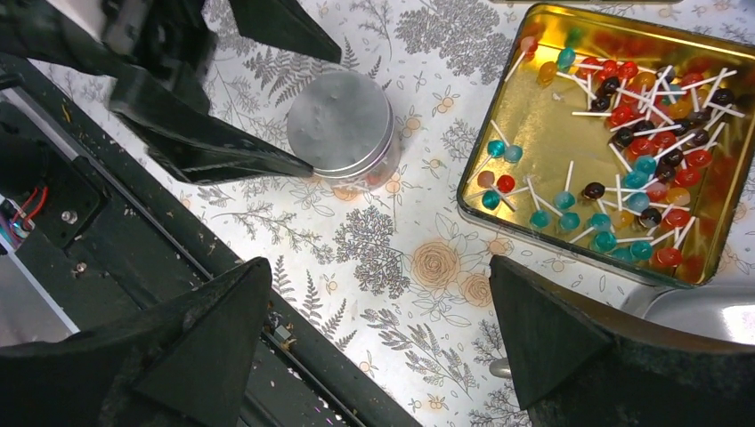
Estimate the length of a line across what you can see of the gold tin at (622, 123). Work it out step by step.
Real size ≈ 18.0 cm
Opposite edges: (578, 256), (655, 25)
Apparent size = sqrt((655 - 578)^2 + (256 - 25)^2) = 243 px
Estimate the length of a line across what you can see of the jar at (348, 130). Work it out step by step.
Real size ≈ 9.7 cm
Opposite edges: (304, 88), (392, 172)
Apparent size = sqrt((392 - 304)^2 + (172 - 88)^2) = 122 px
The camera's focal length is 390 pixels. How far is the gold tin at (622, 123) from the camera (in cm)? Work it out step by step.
Distance from the camera = focal length * real size / apparent size = 390 * 18.0 / 243 = 28.9 cm
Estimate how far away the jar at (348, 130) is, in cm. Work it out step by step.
Distance from the camera = focal length * real size / apparent size = 390 * 9.7 / 122 = 31.0 cm
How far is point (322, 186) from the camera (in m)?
0.357
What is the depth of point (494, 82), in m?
0.343
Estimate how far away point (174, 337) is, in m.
0.082
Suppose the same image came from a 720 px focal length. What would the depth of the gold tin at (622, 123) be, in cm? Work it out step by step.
Distance from the camera = focal length * real size / apparent size = 720 * 18.0 / 243 = 53.3 cm
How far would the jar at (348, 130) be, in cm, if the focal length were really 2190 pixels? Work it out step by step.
Distance from the camera = focal length * real size / apparent size = 2190 * 9.7 / 122 = 174.1 cm
